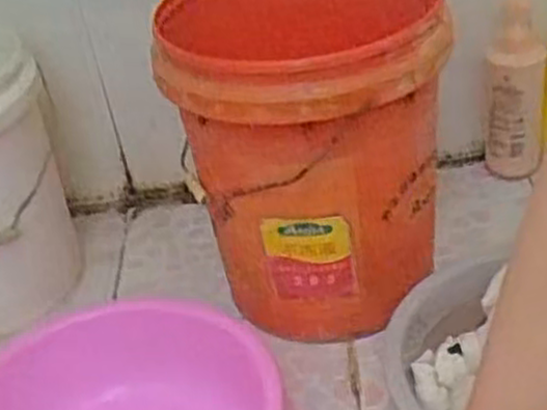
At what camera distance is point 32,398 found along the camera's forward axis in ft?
2.80

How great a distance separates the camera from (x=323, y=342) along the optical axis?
96.0cm

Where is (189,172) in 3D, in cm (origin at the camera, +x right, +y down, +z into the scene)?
(-9.3, -3.6, 93.6)

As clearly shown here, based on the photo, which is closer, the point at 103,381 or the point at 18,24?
the point at 103,381

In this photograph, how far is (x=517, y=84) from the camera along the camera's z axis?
108.8 centimetres

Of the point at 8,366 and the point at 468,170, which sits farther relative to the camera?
the point at 468,170

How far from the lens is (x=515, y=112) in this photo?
1.11 m

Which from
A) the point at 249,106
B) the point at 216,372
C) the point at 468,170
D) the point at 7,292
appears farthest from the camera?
the point at 468,170

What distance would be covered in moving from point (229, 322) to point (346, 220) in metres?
0.16

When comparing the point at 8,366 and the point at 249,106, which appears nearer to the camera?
the point at 249,106

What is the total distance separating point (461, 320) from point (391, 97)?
9.86 inches

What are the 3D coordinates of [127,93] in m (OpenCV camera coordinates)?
(-0.191, -0.146, 1.111)

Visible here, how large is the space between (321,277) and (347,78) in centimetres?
25.5

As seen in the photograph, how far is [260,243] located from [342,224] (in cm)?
9.2

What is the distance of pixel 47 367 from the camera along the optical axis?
2.844ft

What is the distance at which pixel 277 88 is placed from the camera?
0.73m

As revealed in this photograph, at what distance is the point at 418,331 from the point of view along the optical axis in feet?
2.75

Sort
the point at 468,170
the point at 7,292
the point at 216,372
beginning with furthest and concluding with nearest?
the point at 468,170
the point at 7,292
the point at 216,372

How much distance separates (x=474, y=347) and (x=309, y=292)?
0.638ft

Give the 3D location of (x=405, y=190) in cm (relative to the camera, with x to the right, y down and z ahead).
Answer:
(13.9, -1.5, 85.8)

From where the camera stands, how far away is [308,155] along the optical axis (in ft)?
2.55

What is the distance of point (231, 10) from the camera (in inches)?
38.88

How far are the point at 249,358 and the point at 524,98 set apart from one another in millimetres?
546
